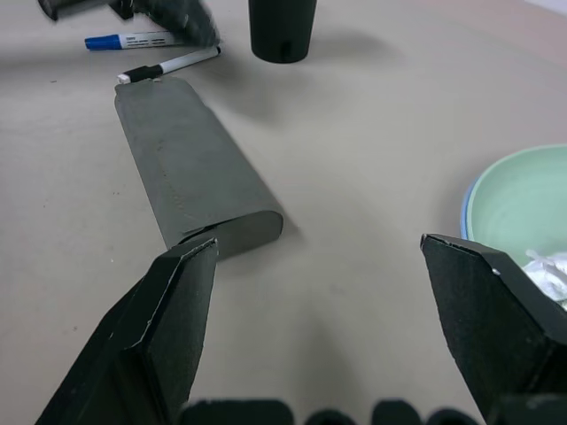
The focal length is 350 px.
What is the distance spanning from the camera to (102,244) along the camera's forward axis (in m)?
0.19

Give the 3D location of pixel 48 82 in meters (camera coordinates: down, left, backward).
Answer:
(-0.112, 0.198, -0.296)

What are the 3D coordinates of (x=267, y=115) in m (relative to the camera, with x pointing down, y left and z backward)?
(-0.076, 0.008, -0.273)

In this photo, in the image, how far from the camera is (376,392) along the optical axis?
0.468 feet

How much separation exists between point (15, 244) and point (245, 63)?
0.24 meters

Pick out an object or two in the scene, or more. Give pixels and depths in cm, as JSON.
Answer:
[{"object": "case", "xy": [191, 168], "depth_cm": 18.7}, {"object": "plates", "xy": [514, 207], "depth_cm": 20.4}, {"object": "blue-capped marker", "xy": [134, 40], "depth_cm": 34.2}, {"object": "cup", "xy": [281, 26], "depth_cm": 31.1}]

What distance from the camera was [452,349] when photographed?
8.6 centimetres

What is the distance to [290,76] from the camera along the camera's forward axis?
0.32 m

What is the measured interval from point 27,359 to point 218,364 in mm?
83

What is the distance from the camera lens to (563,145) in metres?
0.20

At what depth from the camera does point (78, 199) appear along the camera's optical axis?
0.21 m

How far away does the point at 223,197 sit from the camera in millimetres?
171

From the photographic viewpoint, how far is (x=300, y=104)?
0.29m

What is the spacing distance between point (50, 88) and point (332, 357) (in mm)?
306

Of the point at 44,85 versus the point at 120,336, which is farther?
the point at 44,85

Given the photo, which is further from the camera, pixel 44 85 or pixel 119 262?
pixel 44 85

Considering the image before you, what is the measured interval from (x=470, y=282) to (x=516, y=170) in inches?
6.37

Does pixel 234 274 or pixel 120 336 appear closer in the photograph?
pixel 120 336
